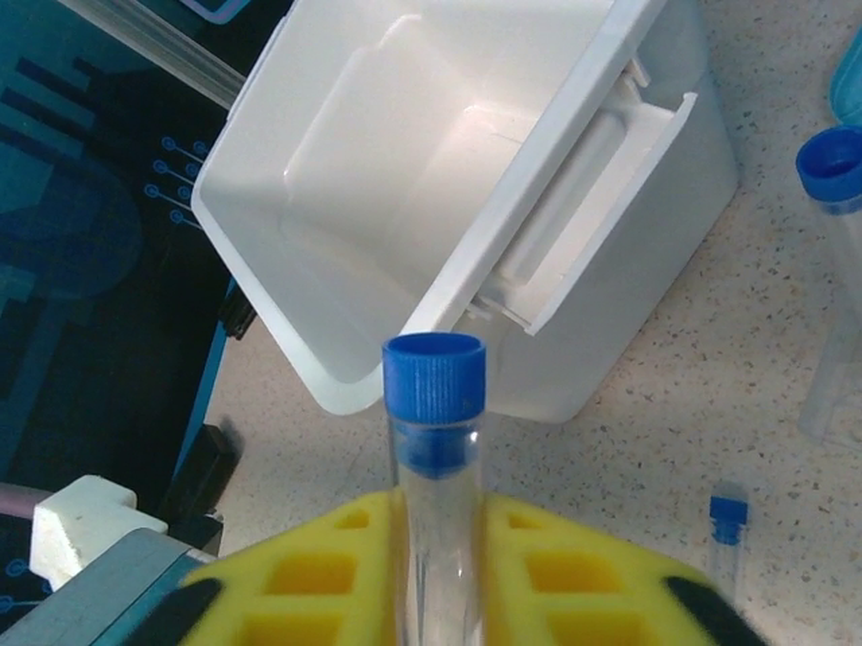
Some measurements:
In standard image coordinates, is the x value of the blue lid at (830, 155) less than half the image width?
No

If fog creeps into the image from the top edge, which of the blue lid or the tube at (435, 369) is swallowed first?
The blue lid

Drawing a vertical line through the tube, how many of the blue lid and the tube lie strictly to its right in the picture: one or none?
One

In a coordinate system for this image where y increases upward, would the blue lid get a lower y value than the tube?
No

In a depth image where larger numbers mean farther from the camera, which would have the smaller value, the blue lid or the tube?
The tube

